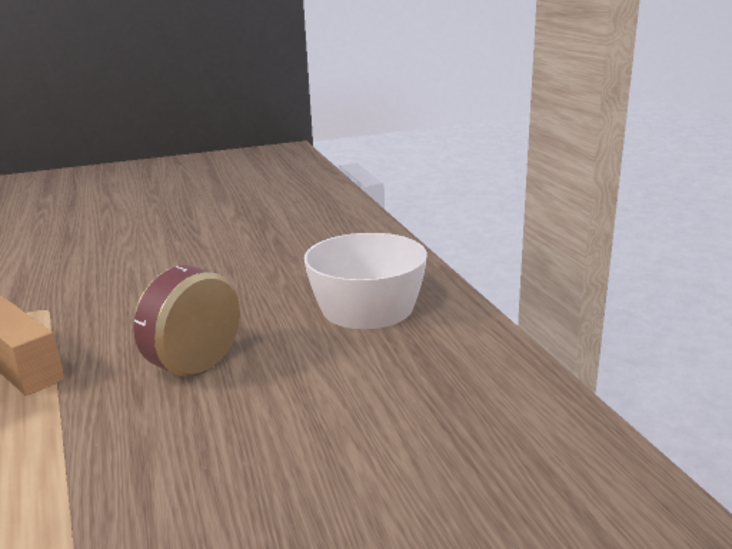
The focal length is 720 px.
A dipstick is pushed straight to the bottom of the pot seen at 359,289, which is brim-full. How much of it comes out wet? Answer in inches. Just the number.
2.0
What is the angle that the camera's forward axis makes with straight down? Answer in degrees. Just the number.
66
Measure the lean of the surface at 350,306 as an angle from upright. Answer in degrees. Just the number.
15
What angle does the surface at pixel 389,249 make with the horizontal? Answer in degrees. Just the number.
79
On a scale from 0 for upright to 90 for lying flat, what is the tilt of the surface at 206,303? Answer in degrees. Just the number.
0
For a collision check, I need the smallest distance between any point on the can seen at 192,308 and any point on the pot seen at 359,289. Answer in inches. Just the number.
2.8
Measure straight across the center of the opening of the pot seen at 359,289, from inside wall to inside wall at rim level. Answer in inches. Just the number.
4.2
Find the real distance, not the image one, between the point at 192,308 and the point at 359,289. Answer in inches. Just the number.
5.6
